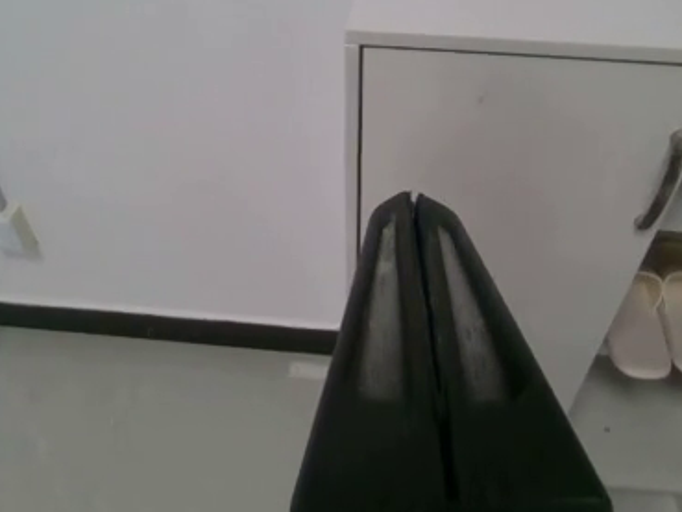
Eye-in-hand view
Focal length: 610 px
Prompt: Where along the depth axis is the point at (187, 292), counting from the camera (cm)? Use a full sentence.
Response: The point at (187, 292) has a depth from the camera of 94.0 centimeters.

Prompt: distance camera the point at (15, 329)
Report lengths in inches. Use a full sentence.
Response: Relative to the camera, the point at (15, 329) sits at a depth of 41.1 inches.

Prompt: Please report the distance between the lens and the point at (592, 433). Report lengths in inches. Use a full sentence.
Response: In this image, the depth of the point at (592, 433) is roughly 30.5 inches.

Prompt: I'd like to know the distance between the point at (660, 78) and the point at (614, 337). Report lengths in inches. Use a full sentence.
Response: As the crow flies, the point at (660, 78) to the point at (614, 337) is 14.4 inches.

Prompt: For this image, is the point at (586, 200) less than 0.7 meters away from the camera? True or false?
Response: true

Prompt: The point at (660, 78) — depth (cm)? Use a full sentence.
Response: The estimated depth of the point at (660, 78) from the camera is 34.4 centimeters.

